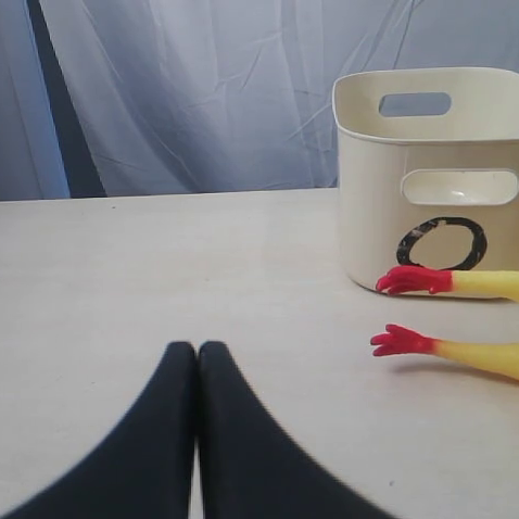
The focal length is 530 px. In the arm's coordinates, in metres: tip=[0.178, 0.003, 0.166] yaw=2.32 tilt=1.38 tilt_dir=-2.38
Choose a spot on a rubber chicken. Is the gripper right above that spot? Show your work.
Rubber chicken: at (514, 361)
Where the gripper would land: below the picture
Error right in the picture ≈ 0.196 m
Error up in the picture ≈ 0.173 m
Picture right, in the arm's axes = (cos(yaw), sin(yaw)) = (cos(2.32), sin(2.32)) = (-0.681, 0.732)
Picture up, in the arm's axes = (-sin(yaw), cos(yaw)) = (-0.732, -0.681)
Move = error right * picture right + error up * picture up = 0.196 * (-0.681, 0.732) + 0.173 * (-0.732, -0.681) = (-0.260, 0.026) m
Target = tip + move = (0.178, 0.003) + (-0.260, 0.026) = (-0.082, 0.029) m
Length of the move = sqrt((-0.260)^2 + 0.026^2) = 0.261 m
Lined up (within 0.02 m)? 0.261 >= 0.02, so no
